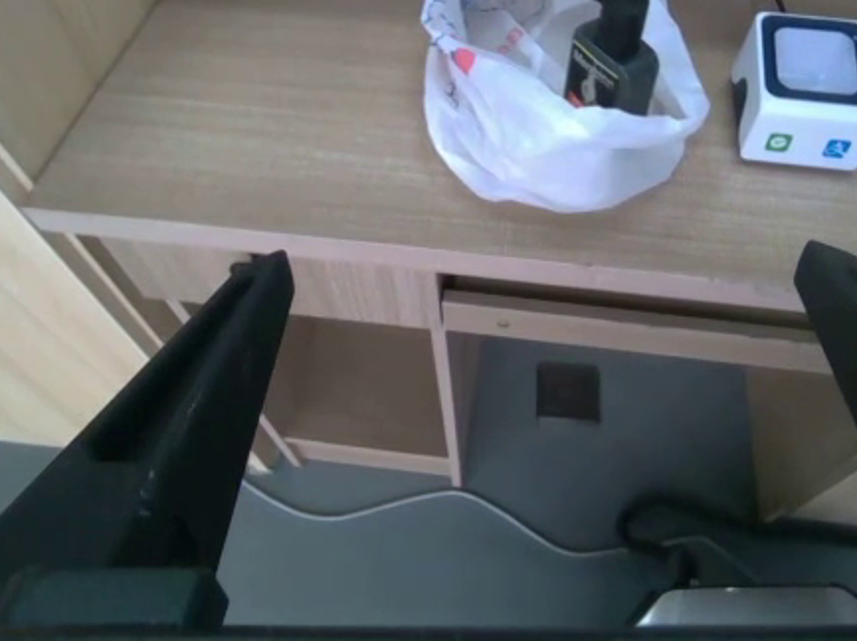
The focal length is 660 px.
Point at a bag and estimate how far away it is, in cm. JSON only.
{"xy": [541, 153], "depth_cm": 43.4}
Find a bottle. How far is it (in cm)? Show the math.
Pixel: (614, 66)
Edge pixels: (573, 42), (654, 53)
Size in the image = √((654 − 573)² + (53 − 42)²) = 82 px
Actual size ≈ 5.6 cm
Distance from the camera = focal length × actual size / size in the image = 660 × 5.6 / 82 = 45.1 cm
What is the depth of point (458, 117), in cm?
49.0
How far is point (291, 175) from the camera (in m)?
0.513
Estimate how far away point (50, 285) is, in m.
0.596
